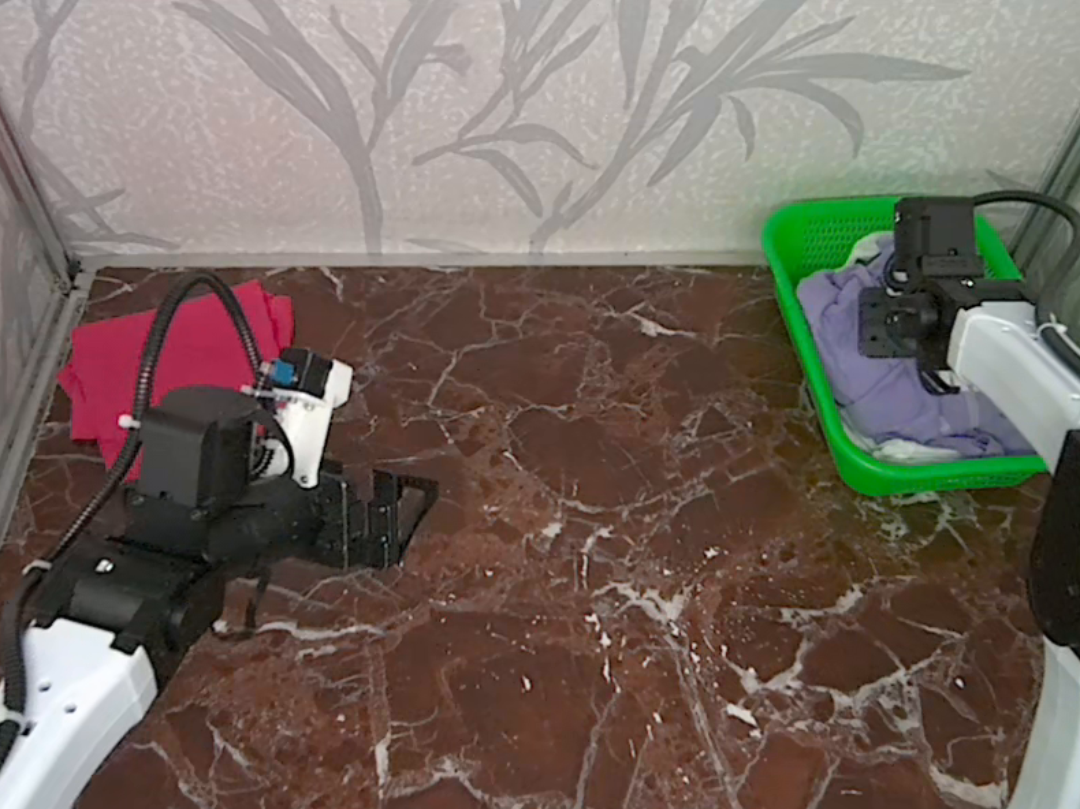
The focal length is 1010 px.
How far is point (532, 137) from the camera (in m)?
1.15
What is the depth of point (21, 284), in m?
1.21
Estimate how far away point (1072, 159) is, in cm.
114.0
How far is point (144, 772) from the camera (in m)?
0.86
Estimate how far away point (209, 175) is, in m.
1.19
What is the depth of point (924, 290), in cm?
78.1
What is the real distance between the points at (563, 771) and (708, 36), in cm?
73.7
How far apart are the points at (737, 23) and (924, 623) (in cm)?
62.2
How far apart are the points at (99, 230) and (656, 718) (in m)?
0.87
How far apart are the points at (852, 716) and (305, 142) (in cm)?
81.7
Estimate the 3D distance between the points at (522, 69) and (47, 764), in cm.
82.3
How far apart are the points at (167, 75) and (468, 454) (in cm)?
51.9
